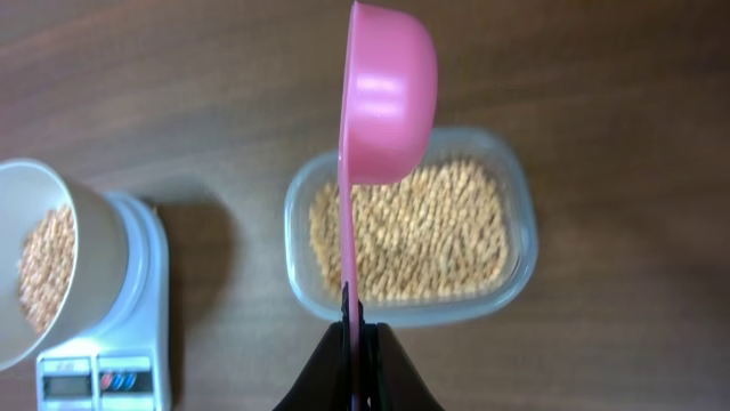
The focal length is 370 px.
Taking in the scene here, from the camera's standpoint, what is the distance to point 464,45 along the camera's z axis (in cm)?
32.3

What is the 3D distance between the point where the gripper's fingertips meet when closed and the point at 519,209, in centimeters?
15.9

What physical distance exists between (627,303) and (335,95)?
11.31 inches

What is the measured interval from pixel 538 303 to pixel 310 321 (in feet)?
0.598

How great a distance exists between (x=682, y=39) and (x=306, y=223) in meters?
0.312

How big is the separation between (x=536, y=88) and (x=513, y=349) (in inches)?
8.07

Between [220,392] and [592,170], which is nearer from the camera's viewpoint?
[592,170]

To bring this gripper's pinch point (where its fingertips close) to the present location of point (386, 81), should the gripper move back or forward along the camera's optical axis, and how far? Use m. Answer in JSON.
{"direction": "forward", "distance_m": 0.023}

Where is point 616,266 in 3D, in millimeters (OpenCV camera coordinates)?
(181, 44, 260)

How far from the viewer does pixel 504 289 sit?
21.4 cm

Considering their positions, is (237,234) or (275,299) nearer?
(275,299)

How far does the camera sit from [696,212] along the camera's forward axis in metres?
0.252

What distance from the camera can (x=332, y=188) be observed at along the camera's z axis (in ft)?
0.902

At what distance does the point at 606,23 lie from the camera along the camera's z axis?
292 millimetres

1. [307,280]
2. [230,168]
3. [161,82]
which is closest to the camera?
[307,280]

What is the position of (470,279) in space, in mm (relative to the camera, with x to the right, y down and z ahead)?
(74, 50, 249)

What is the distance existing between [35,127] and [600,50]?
633mm

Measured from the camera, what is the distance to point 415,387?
0.062 m

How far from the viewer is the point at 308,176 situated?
0.861 ft

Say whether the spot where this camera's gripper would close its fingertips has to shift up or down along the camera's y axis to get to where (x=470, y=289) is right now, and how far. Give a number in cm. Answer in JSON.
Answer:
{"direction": "down", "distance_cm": 2.1}

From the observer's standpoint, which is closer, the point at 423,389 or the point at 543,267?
the point at 423,389

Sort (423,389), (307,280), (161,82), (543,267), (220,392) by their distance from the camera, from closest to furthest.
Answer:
(423,389) → (307,280) → (543,267) → (220,392) → (161,82)

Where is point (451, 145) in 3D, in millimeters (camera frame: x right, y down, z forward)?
(59, -39, 242)

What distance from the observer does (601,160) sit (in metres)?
0.275

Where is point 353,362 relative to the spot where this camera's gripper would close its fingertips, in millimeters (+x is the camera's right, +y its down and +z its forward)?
(-2, -1, -15)

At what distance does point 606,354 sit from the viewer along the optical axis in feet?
0.827

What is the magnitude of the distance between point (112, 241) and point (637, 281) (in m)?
0.408
